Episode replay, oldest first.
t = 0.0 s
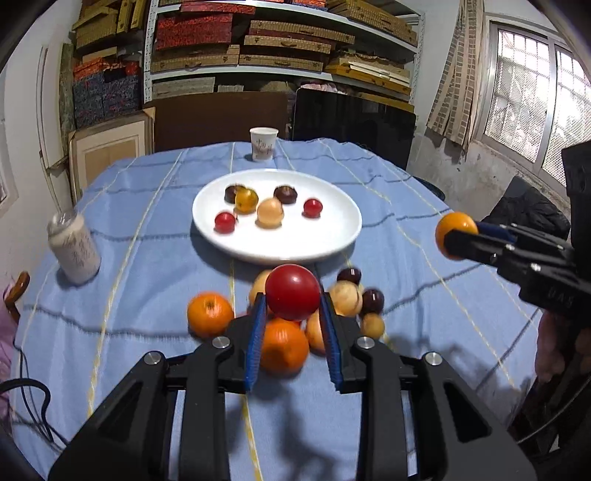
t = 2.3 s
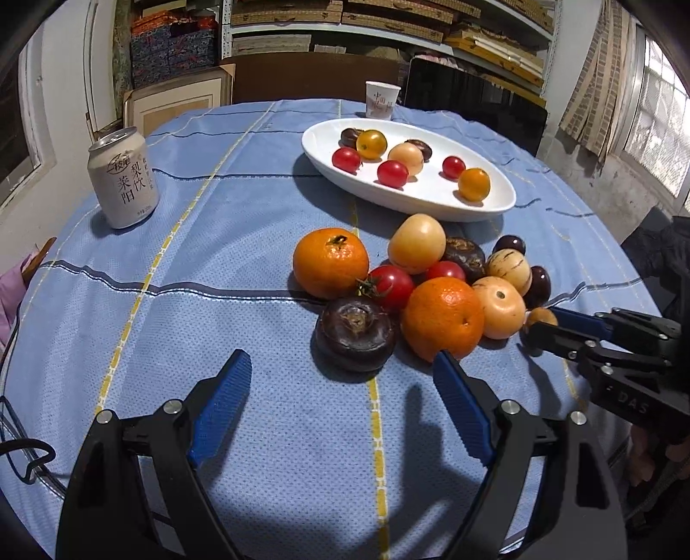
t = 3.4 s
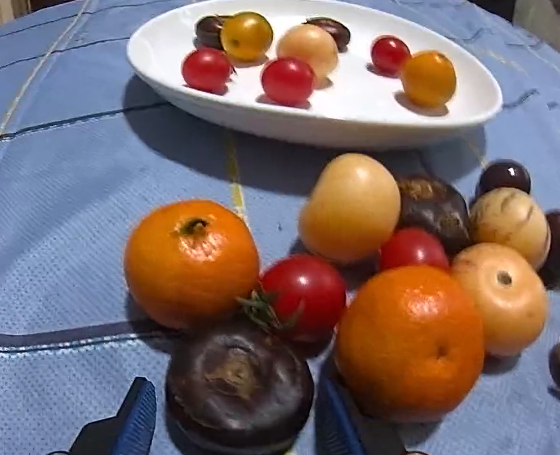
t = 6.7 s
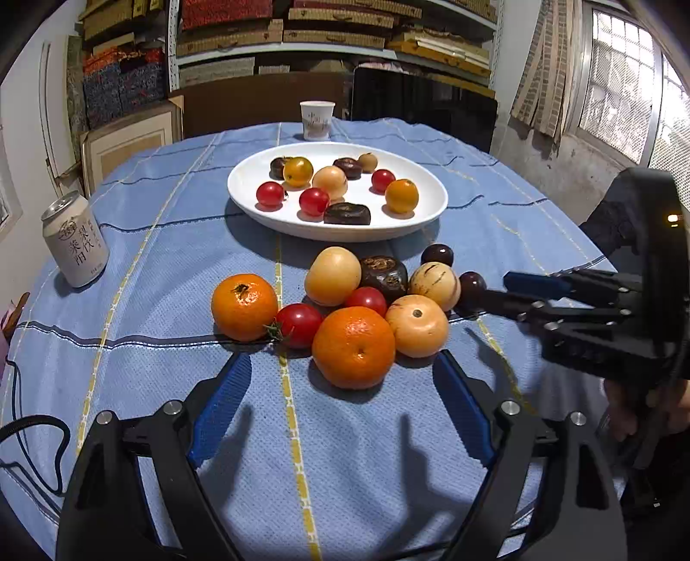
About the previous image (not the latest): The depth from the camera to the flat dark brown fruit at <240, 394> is 98 mm.
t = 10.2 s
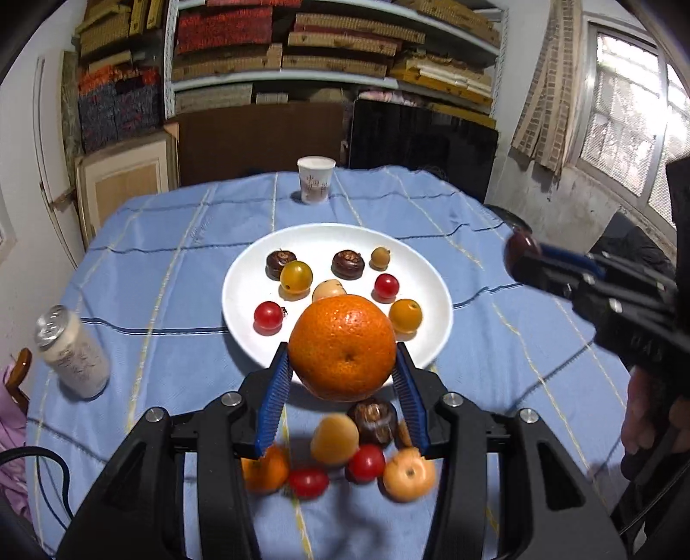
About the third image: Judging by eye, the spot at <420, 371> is 94 mm from the camera.
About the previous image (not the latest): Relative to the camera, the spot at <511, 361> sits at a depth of 168 mm.
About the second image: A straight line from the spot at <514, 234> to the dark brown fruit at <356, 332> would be 240 mm long.
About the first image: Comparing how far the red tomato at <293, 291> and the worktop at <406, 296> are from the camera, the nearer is the red tomato.
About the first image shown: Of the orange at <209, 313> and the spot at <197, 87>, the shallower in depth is the orange at <209, 313>.
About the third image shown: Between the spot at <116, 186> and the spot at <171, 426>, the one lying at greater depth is the spot at <116, 186>.
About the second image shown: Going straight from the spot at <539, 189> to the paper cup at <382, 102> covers 352 mm.
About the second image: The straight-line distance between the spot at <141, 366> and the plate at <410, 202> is 217 mm.
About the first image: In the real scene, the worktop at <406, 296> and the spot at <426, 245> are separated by 149 mm, point to point.
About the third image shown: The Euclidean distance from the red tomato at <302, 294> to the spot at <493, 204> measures 97 mm.
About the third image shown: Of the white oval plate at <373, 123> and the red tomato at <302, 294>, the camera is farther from the white oval plate.
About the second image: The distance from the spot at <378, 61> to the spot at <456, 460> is 1484 mm.
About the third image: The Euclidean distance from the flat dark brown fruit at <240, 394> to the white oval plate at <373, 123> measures 124 mm.
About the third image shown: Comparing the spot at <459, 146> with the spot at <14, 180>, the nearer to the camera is the spot at <14, 180>.
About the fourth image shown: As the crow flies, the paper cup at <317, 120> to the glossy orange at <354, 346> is 492 mm.
